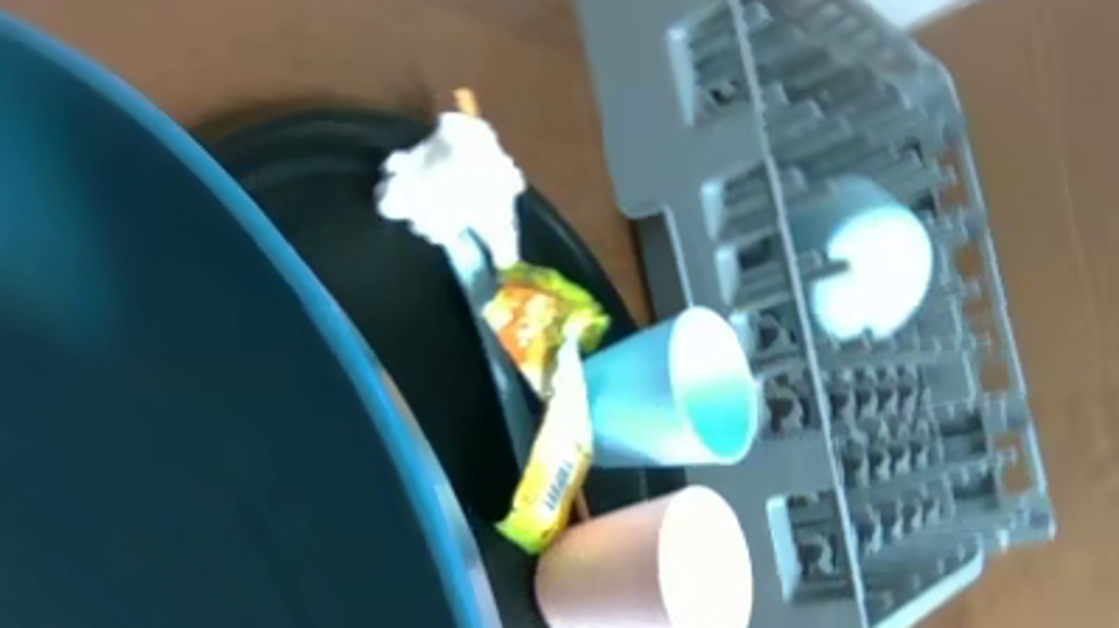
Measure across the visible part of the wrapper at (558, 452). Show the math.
Actual span: about 8.9 cm
Edge pixels: (526, 552), (583, 376)
Span in the image = sqrt((583 - 526)^2 + (552 - 376)^2) = 185 px
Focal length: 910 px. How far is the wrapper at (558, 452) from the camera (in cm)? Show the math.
Depth = focal length * actual span / span in the image = 910 * 8.9 / 185 = 43.8 cm
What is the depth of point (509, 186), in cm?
42.5
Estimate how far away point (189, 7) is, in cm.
36.2
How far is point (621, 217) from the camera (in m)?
0.574
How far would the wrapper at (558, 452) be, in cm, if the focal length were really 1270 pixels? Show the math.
Depth = focal length * actual span / span in the image = 1270 * 8.9 / 185 = 61.1 cm
